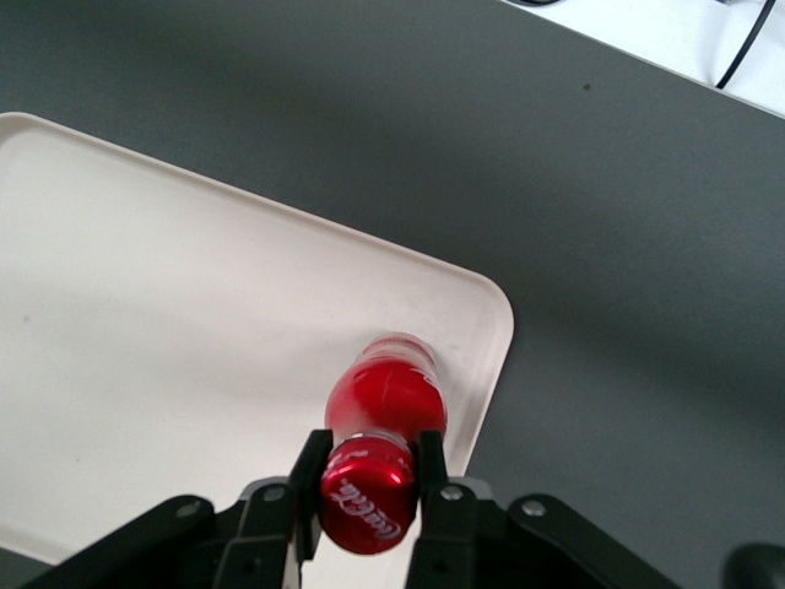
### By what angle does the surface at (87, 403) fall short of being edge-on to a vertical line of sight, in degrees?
90 degrees

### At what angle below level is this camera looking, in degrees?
87 degrees

